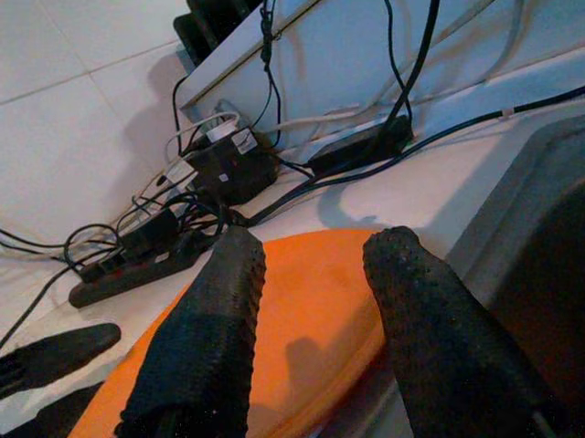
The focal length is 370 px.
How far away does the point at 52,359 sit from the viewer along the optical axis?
22.6cm

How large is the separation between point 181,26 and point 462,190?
2.196 feet

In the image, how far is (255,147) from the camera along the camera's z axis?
0.632m

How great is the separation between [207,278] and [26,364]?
224 millimetres

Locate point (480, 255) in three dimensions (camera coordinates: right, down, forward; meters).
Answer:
(0.108, 0.024, 0.204)

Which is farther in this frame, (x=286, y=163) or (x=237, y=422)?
(x=286, y=163)

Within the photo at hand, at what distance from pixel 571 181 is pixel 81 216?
728mm

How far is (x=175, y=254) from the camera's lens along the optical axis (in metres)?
0.470

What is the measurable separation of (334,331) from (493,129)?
277 mm

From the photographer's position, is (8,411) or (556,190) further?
(8,411)

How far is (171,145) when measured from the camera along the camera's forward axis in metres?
0.773

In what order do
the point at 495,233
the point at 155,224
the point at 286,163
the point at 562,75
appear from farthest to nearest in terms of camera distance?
the point at 286,163, the point at 155,224, the point at 562,75, the point at 495,233

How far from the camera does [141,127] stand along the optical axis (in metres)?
0.750

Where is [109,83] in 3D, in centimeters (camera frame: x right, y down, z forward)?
(-36.1, -26.1, 71.8)

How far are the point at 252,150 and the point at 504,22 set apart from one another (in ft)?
1.324

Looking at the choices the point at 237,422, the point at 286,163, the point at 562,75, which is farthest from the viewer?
the point at 286,163

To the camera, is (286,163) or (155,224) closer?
(155,224)

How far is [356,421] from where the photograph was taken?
14.6cm

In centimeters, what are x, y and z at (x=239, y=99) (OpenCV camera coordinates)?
(-9.5, -21.1, 66.7)

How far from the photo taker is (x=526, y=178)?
25.0cm

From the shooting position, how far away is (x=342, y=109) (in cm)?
50.3

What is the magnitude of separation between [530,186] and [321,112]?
342 millimetres

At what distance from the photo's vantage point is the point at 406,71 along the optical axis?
0.402 m
